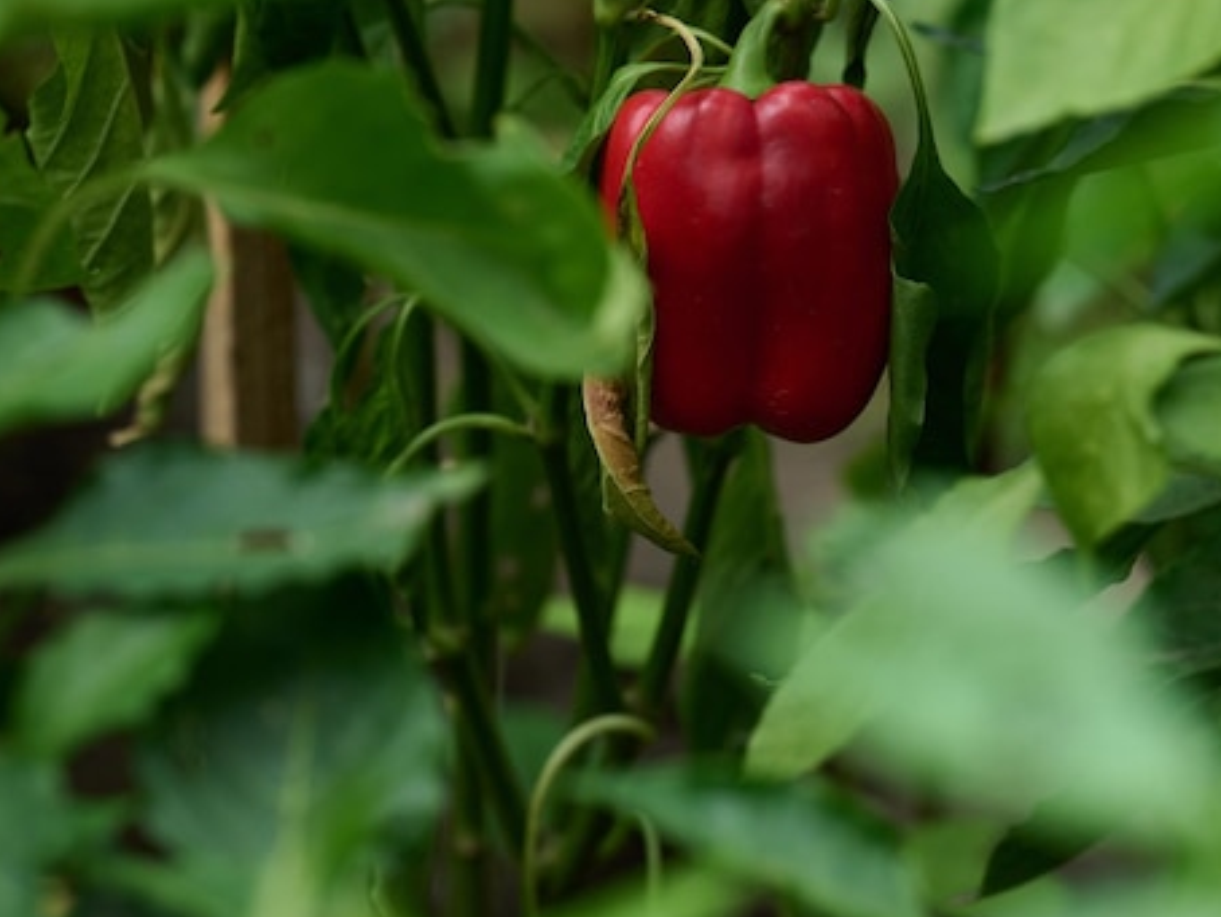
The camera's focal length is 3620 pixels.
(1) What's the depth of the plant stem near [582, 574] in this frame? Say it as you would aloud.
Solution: one hundred four centimetres
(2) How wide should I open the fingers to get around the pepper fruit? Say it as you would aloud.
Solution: six centimetres
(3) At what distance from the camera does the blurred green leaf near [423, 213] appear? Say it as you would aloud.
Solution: seventy centimetres
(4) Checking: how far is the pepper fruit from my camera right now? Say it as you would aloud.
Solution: ninety-four centimetres
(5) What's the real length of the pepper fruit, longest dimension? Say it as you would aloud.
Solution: nine centimetres
